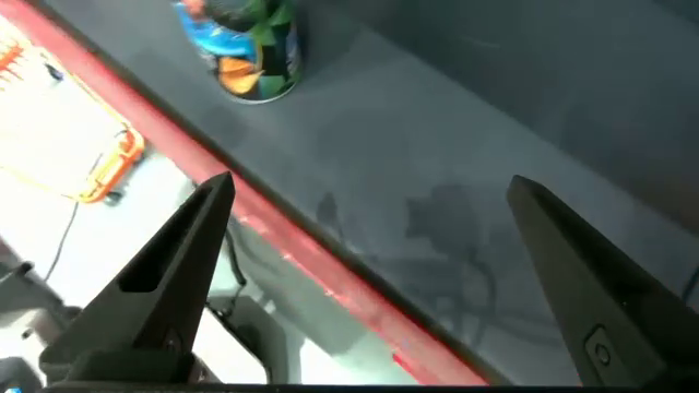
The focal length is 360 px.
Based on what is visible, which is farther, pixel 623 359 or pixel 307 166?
pixel 307 166

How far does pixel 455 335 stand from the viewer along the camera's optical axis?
23.4 cm

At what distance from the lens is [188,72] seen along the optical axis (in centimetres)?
28.7

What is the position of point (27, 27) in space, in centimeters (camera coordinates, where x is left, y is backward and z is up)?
(27.0, -30.0, 14.1)

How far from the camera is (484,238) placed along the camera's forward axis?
25.1 centimetres

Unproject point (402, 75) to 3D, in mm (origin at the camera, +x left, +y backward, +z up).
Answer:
(-43, -287, 95)

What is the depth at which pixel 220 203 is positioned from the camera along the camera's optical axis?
11.1 cm

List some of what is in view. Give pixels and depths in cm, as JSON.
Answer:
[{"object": "red strip", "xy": [327, 262], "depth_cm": 24.6}]

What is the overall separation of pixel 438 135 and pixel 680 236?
183mm

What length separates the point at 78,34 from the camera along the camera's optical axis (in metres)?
0.300

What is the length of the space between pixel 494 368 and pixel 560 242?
17.3 centimetres

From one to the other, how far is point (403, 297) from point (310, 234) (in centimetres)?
7.6

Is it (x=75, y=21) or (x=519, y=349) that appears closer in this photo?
(x=519, y=349)

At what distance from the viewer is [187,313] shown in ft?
0.286

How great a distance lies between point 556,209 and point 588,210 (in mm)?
193

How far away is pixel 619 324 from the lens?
73mm

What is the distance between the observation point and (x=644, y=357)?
66mm

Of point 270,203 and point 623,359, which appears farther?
point 270,203
